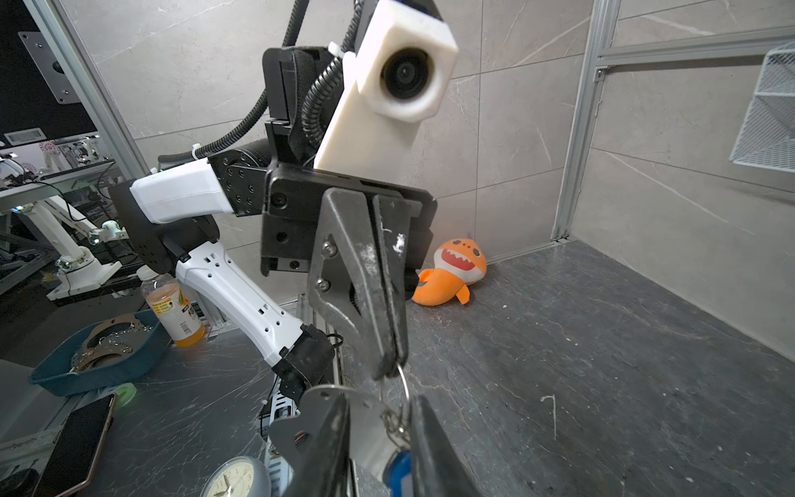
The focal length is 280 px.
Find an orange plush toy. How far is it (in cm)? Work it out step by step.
Pixel: (459, 261)
Edge pixels: (432, 306), (473, 240)
Size in pixels = √((473 - 432)² + (306 - 240)²) = 78 px
Physical size ≈ 18.1 cm
Depth = focal length × physical size / size in pixels = 280 × 18.1 / 78 = 65.0 cm
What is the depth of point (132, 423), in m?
0.521
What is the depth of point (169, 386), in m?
0.577
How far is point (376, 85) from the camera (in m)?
0.114
